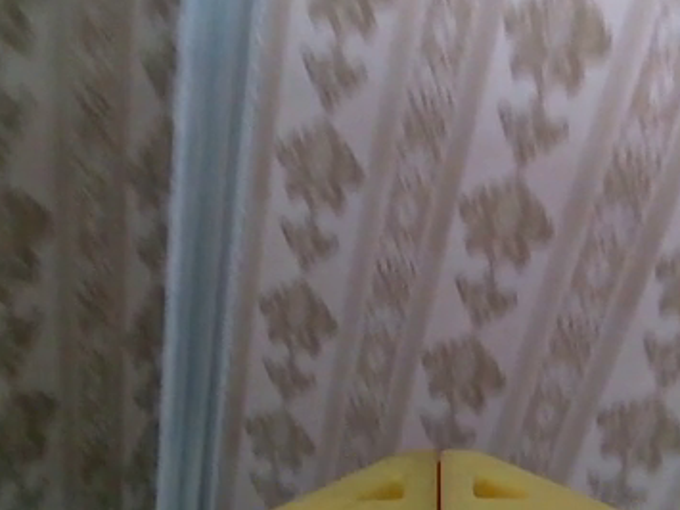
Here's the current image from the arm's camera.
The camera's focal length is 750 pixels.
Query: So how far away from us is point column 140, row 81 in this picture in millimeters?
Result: Relative to the camera, point column 140, row 81 sits at a depth of 473 mm.
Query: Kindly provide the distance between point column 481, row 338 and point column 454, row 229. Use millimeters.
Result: Measured point to point, point column 481, row 338 and point column 454, row 229 are 92 mm apart.
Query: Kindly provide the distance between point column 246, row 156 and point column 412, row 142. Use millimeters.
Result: The distance separating point column 246, row 156 and point column 412, row 142 is roughly 131 mm.
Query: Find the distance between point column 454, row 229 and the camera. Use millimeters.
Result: Point column 454, row 229 has a depth from the camera of 533 mm.
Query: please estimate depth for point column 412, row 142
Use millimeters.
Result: Seen from the camera, point column 412, row 142 lies at a depth of 516 mm.
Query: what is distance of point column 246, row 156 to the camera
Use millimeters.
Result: In this image, the depth of point column 246, row 156 is roughly 568 mm.
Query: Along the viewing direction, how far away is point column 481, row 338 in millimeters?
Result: Point column 481, row 338 sits 565 mm from the camera.
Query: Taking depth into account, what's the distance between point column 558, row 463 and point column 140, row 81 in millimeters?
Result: Straight-line distance, point column 558, row 463 to point column 140, row 81: 420 mm.
